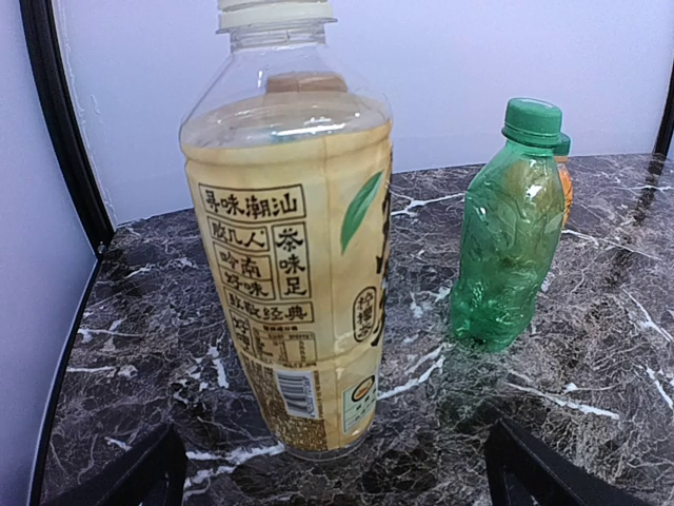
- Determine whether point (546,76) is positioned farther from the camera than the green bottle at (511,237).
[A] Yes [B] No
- A
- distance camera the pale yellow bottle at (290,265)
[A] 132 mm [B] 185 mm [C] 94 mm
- C
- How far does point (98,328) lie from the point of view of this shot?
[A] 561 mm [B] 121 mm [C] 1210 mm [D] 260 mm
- D
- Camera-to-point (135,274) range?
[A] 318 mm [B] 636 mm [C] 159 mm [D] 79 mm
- A
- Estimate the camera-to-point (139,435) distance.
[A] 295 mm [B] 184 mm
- B
